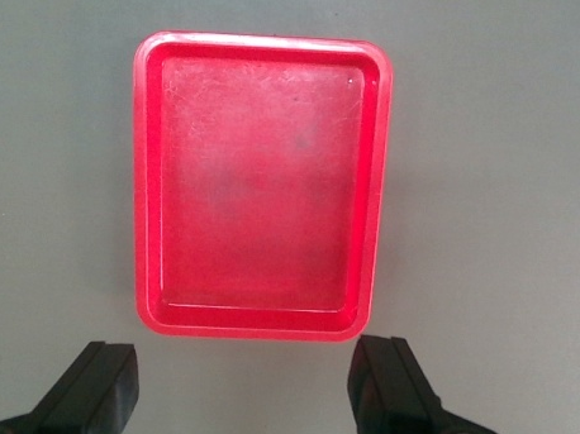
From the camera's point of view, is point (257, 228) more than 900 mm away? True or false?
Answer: False
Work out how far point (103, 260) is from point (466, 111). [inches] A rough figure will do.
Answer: 18 in
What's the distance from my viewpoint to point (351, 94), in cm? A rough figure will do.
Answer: 53 cm
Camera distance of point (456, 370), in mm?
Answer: 621 mm
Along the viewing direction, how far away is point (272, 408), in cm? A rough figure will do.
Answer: 63 cm
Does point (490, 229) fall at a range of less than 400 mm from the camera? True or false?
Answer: False
